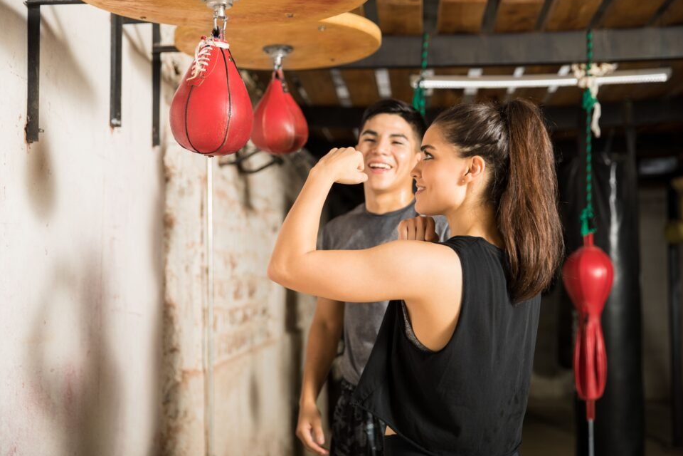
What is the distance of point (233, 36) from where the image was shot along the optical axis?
5.76 ft

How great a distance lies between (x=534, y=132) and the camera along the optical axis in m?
1.29

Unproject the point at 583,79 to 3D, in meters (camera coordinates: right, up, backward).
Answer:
(1.15, 0.71, -3.17)

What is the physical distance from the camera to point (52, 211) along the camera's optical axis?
1.63 meters

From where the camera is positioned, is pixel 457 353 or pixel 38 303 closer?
pixel 457 353

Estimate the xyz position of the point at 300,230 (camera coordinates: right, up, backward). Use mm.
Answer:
(-73, -4, -1192)

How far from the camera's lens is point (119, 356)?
2.04 metres

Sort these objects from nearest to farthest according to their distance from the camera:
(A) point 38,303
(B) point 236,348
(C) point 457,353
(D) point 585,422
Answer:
(C) point 457,353 < (A) point 38,303 < (B) point 236,348 < (D) point 585,422

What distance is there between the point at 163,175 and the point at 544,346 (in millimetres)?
6738

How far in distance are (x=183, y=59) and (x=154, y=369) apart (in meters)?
1.19

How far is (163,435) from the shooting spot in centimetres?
240

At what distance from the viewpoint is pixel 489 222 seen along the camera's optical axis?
1323 millimetres

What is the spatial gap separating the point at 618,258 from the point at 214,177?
274 centimetres

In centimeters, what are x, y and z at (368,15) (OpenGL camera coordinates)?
(12, 95, -298)

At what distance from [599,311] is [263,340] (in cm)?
188

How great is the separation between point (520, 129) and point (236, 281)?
2.23 metres

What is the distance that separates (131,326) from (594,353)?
2389 mm

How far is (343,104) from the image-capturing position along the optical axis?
4.74 metres

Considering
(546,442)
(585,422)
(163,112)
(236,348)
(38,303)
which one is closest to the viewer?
(38,303)

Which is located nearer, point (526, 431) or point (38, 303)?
point (38, 303)

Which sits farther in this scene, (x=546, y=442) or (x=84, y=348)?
(x=546, y=442)

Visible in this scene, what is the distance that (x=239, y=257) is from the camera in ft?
11.1

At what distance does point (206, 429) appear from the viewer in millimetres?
2499
